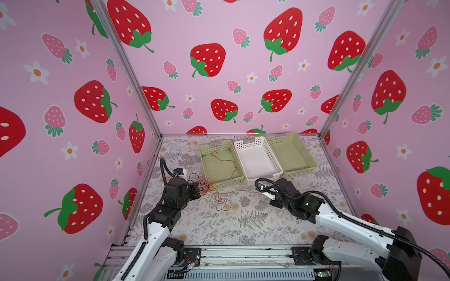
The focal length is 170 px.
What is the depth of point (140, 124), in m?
1.046
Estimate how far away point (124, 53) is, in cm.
83.2
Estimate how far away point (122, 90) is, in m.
0.897
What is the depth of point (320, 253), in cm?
64.4
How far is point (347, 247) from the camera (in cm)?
56.7
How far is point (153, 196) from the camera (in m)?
0.941
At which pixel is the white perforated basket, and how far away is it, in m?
(257, 161), 1.081 m
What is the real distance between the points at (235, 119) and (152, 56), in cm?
59.4
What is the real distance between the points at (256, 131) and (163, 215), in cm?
88.6
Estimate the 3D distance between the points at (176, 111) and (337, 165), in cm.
111.3
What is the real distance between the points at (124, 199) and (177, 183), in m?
0.480
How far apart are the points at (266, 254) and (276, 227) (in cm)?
13.5
